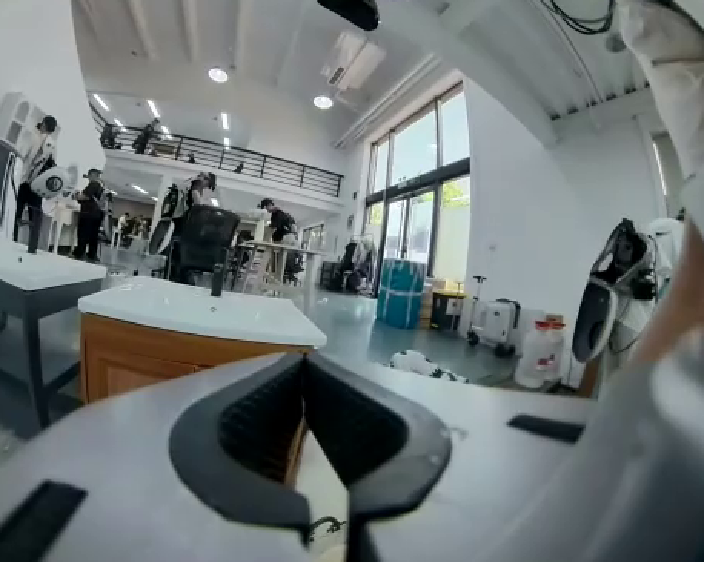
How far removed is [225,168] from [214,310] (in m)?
6.749

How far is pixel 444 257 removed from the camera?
13.901 feet

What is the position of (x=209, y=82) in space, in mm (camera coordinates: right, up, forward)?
(-3890, 5679, 4298)

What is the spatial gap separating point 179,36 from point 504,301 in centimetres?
884.9

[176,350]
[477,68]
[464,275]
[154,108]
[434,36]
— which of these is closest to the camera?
[176,350]

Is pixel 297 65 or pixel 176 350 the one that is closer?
pixel 176 350

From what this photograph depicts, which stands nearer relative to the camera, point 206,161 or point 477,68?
point 477,68

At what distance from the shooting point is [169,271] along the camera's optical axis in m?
1.921

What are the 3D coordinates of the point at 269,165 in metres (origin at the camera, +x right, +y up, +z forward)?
(-2.353, 3.407, 5.955)

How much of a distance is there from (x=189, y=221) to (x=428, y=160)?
4780 millimetres

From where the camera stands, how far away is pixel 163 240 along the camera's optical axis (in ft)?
6.420

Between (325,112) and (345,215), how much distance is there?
344.9 centimetres

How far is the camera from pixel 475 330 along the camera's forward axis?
8.906 feet

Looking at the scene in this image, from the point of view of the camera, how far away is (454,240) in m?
4.075

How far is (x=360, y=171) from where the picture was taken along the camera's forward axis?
6484mm

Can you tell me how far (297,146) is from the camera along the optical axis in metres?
6.135

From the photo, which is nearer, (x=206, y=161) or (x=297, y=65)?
(x=297, y=65)

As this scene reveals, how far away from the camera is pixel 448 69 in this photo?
339.3 cm

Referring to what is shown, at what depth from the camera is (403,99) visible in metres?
4.579

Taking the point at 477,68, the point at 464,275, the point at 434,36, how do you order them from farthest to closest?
the point at 464,275
the point at 477,68
the point at 434,36

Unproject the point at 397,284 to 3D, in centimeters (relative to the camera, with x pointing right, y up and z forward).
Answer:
(62.3, -5.9, 327.0)

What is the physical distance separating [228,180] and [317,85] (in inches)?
152.30

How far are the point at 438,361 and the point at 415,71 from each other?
5.310m
